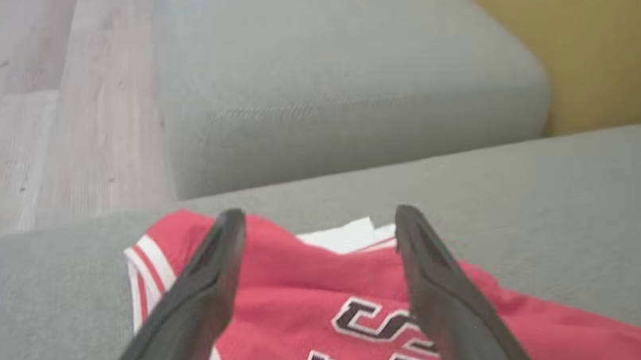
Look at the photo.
### Which is more close to camera, the jersey located at [366, 336] or pixel [420, 34]?
the jersey located at [366, 336]

### Which is more close to camera, pixel [84, 169] or pixel [557, 78]?
pixel [557, 78]

### Which is more close to camera, pixel [583, 287] or pixel [21, 326]?
pixel [21, 326]

### Which is more close to camera, pixel [29, 21] or pixel [116, 170]?
pixel [116, 170]

### Now find how far pixel [116, 170] is from the jersey located at [366, 336]. In millimetres, please.
roughly 747 mm

